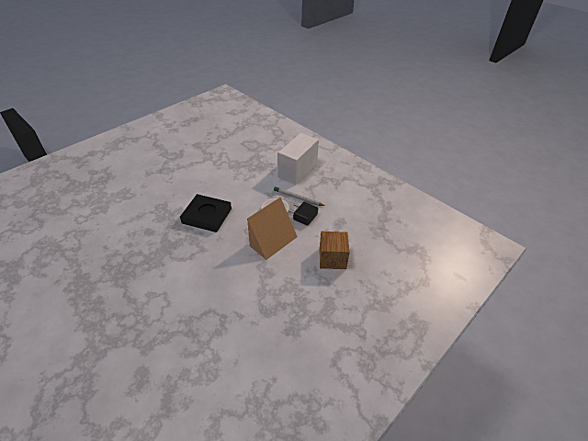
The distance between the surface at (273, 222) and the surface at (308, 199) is 11.9 centimeters.
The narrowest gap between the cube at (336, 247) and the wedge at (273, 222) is 4.5 centimeters.
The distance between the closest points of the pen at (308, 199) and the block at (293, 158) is 2.8 centimeters.
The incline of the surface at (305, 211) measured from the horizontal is 2°.
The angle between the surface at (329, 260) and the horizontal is 90°.
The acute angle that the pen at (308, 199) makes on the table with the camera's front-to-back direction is 65°.
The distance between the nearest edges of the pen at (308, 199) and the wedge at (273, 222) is 7.5 centimeters.
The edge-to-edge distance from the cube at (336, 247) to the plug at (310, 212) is 5.4 centimeters.
